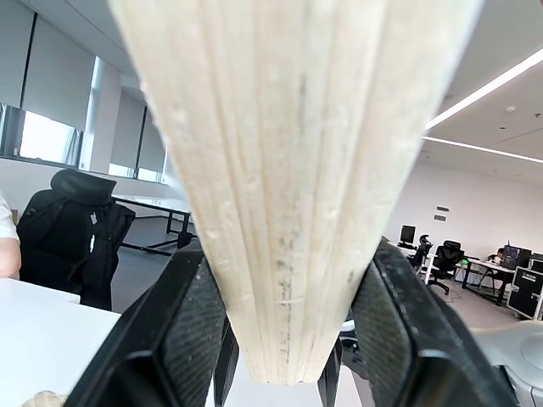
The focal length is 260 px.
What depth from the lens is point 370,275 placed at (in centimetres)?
6.6

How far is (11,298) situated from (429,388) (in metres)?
0.94

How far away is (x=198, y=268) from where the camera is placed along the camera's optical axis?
65 millimetres

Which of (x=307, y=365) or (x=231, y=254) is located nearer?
(x=231, y=254)

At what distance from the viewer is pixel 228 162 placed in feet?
0.16

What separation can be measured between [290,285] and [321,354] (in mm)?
58

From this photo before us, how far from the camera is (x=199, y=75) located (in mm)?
40

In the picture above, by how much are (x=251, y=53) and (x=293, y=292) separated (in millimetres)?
55

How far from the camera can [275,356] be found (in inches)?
4.09

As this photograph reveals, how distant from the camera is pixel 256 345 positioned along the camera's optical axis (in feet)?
0.33

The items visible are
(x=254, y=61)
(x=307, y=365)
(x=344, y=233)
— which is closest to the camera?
(x=254, y=61)

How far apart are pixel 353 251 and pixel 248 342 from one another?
62 millimetres

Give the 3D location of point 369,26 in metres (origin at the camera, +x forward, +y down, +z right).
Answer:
(0.036, -0.027, 0.013)

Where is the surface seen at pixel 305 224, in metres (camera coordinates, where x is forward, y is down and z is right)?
(0.057, 0.001, 0.005)

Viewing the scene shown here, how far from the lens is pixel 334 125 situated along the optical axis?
4.5cm

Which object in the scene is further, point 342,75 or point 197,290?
point 197,290

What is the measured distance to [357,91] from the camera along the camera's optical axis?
41 millimetres

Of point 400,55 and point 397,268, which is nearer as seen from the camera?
point 400,55

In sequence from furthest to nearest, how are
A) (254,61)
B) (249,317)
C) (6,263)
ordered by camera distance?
(6,263)
(249,317)
(254,61)

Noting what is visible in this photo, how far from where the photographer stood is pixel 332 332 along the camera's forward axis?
0.310ft

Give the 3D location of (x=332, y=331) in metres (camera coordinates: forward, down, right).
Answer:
(0.093, 0.040, 0.019)

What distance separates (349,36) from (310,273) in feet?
0.16

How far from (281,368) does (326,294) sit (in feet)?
0.19
